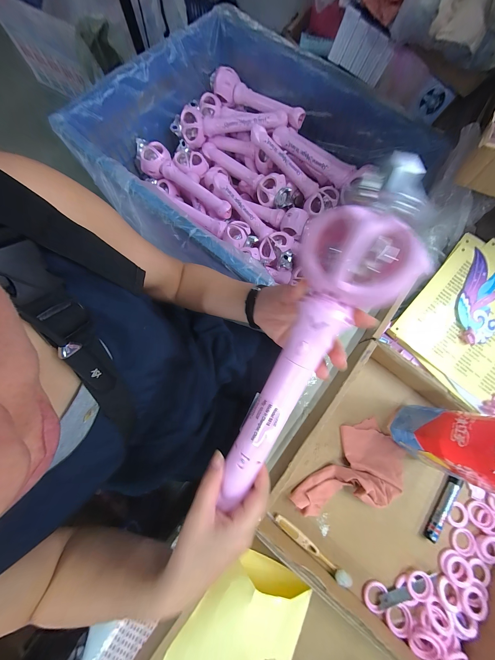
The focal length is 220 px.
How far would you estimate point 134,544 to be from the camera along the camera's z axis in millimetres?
255

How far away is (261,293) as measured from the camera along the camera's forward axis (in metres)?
0.292

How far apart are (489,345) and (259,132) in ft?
2.488

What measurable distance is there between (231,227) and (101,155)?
0.334m

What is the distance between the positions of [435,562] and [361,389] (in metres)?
0.274

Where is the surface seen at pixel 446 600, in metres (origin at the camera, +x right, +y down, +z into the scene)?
(0.298, 0.405, 0.324)

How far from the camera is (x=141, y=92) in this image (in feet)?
1.964

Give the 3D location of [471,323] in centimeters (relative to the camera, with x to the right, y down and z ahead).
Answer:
(40.0, -1.1, 38.6)

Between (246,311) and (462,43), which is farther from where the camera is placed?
(462,43)

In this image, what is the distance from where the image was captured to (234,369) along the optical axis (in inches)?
19.67

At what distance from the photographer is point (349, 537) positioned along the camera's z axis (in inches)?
13.80

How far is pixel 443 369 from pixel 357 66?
813 millimetres

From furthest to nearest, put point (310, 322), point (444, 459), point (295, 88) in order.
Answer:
point (295, 88), point (444, 459), point (310, 322)

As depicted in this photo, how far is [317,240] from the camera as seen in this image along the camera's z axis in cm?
19.3

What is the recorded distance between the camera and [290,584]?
30.7 centimetres

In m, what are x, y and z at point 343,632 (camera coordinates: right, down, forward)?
(0.141, 0.444, 0.318)

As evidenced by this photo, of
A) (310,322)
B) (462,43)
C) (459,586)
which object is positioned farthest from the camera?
(462,43)

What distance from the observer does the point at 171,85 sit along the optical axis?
24.48 inches

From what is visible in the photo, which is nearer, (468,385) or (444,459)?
(444,459)

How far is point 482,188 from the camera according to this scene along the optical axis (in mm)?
342

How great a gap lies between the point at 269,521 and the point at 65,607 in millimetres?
258

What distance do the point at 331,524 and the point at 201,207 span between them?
2.778 feet

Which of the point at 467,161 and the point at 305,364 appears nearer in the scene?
the point at 305,364
